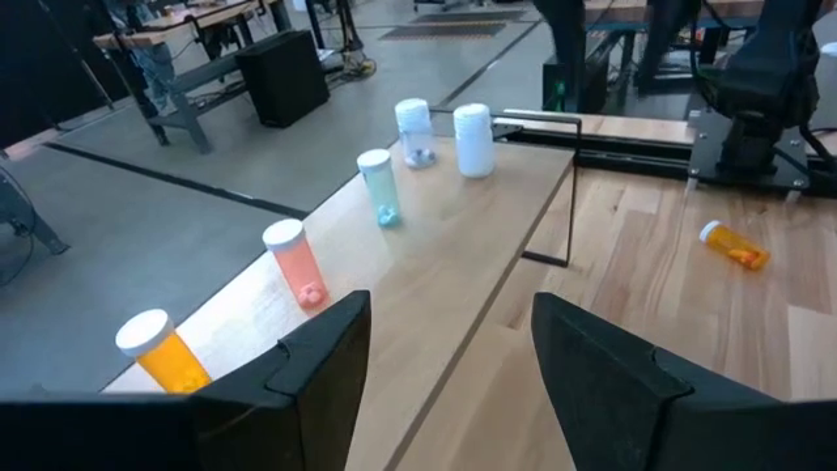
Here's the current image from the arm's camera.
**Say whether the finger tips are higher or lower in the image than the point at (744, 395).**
higher

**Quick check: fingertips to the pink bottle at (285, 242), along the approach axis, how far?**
14.9 cm

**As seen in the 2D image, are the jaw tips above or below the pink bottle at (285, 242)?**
below

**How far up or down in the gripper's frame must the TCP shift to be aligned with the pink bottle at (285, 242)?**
3.6 cm down

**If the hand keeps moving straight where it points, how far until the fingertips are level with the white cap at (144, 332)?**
9.2 cm

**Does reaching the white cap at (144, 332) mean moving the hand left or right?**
left

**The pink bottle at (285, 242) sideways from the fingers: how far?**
9.5 cm to the left

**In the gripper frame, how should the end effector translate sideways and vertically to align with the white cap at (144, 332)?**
15.5 cm to the left / 6.6 cm down

